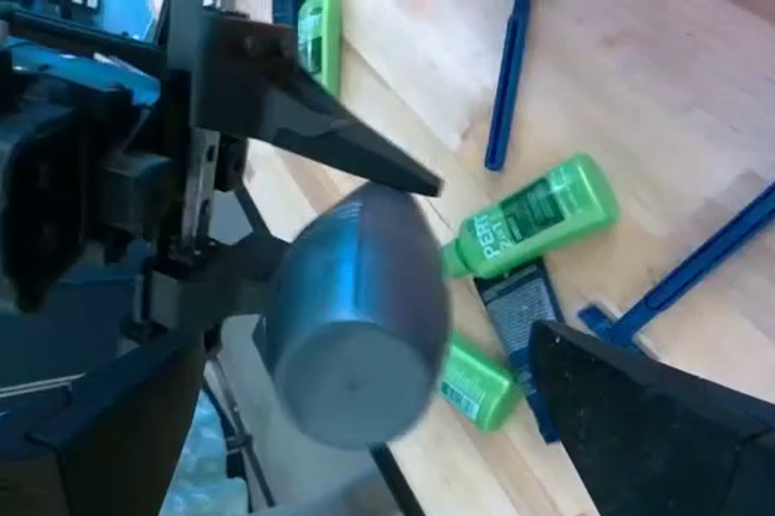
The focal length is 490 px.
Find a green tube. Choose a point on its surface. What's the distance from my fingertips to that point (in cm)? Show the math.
Where the fingertips would meet: at (377, 349), depth ≈ 10.9 cm
Green tube: at (564, 208), depth ≈ 23.3 cm
Forward = object depth - fingertip depth = 23.3 - 10.9 = 12.4 cm
Right of the fingertips ≈ 10.2 cm
Down from the fingertips ≈ -4.7 cm
Straight-line distance = sqrt(forward^2 + right^2 + down^2) = sqrt(12.4^2 + 10.2^2 + (-4.7)^2) = 16.7 cm
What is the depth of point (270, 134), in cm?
14.6
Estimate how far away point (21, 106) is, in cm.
12.4
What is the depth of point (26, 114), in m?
0.122
